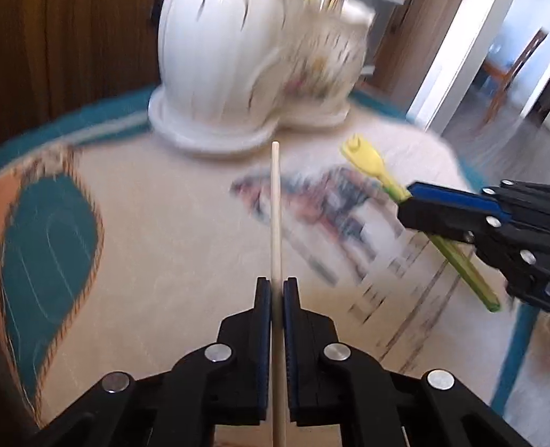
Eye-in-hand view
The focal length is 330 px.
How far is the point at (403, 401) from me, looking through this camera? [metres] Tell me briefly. Close to 0.067 m.
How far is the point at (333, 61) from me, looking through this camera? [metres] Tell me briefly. Close to 0.217 m.
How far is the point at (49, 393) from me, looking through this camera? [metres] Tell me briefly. Close to 0.111 m.
